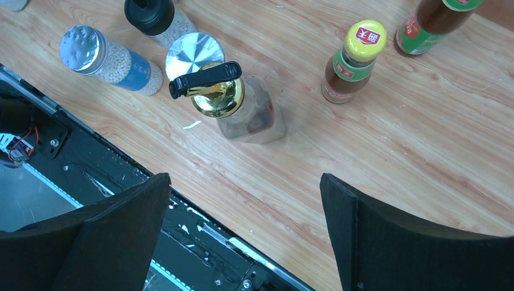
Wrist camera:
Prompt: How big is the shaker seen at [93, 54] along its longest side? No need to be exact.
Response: 15 centimeters.

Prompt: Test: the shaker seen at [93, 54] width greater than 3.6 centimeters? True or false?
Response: True.

